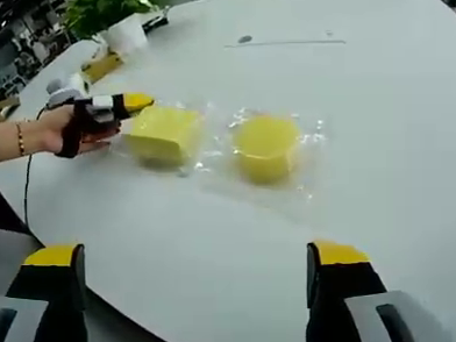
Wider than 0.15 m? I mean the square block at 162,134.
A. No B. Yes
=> A. No
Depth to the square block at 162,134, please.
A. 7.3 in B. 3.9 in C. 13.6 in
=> C. 13.6 in
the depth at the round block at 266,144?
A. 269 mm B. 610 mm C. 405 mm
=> A. 269 mm
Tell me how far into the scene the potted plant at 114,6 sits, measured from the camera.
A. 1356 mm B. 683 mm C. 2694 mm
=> B. 683 mm
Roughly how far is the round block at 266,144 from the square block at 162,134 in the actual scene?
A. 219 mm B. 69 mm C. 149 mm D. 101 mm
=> C. 149 mm
